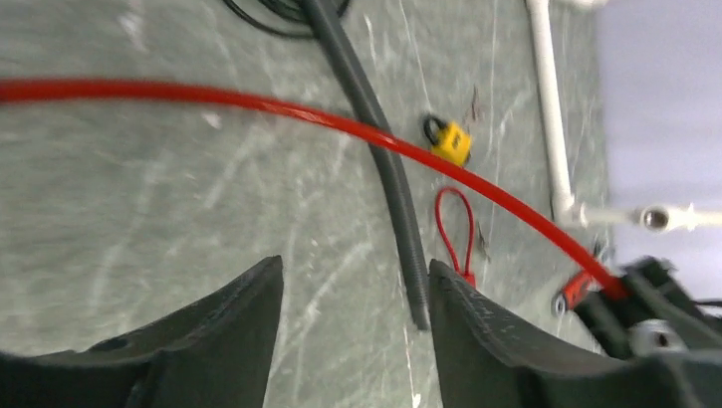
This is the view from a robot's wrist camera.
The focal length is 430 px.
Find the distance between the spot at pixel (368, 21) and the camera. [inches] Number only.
17.9
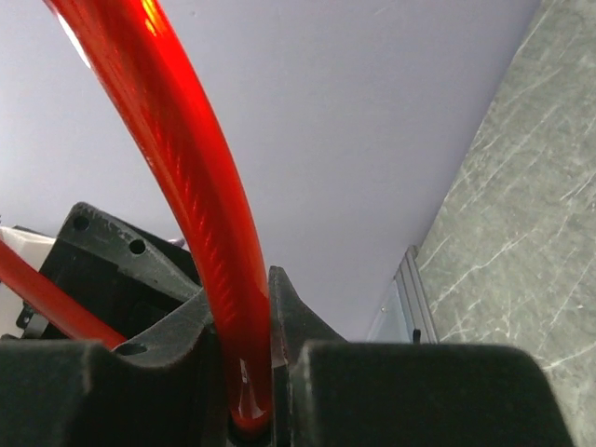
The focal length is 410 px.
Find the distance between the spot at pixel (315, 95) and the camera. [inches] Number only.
23.0
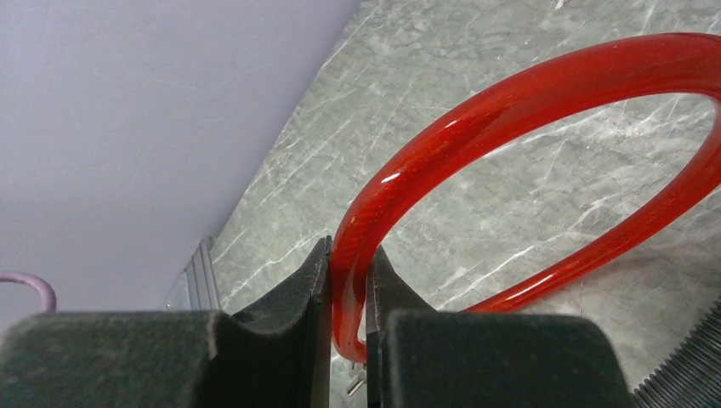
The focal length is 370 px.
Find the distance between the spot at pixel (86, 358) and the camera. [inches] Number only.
1.2
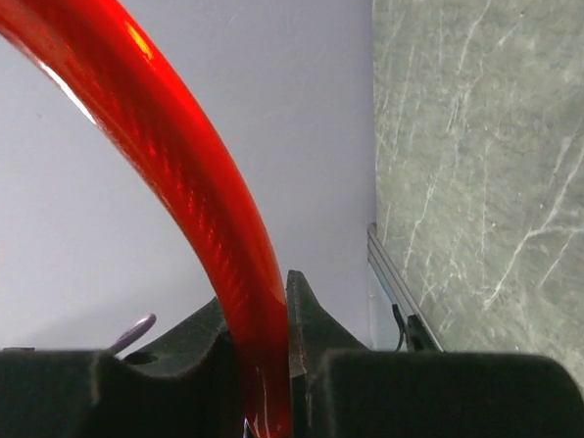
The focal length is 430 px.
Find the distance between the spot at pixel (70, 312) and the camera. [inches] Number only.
29.5
